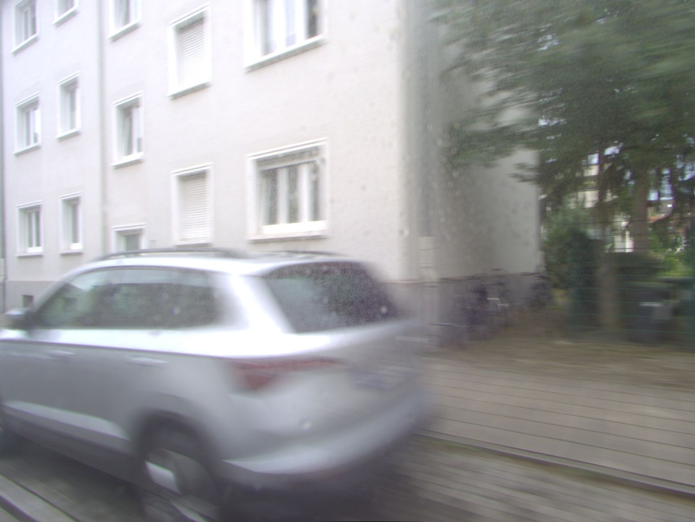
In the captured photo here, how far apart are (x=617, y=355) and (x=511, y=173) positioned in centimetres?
689

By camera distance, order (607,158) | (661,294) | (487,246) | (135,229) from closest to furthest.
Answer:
(661,294)
(607,158)
(487,246)
(135,229)

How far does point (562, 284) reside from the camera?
19164 millimetres

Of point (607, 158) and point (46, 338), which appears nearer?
point (46, 338)

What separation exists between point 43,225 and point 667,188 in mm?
24954

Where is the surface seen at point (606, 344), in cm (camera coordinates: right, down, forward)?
(406, 126, 646)

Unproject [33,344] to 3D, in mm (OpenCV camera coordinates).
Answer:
(-2233, 571, 3146)

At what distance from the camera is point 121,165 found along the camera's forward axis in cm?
1095

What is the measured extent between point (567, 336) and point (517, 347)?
47.4 inches

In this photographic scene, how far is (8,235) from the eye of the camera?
14.5 m

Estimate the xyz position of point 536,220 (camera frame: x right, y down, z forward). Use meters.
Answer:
(6.53, -1.33, 14.41)

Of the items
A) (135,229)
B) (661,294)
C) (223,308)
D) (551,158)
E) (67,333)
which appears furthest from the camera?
(135,229)

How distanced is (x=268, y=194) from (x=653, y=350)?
22.9 ft

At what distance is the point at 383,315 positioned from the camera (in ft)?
7.92

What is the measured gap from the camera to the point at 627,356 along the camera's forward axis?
19.1 ft

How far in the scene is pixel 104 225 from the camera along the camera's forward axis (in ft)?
37.2

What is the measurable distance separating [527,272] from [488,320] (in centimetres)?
642

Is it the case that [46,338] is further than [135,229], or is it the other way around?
[135,229]

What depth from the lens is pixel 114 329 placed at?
263cm

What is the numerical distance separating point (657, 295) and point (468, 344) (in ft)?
9.49

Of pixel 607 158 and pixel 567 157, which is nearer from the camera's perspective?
pixel 567 157

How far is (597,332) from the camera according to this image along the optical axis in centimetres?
782

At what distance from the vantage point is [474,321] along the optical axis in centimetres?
727
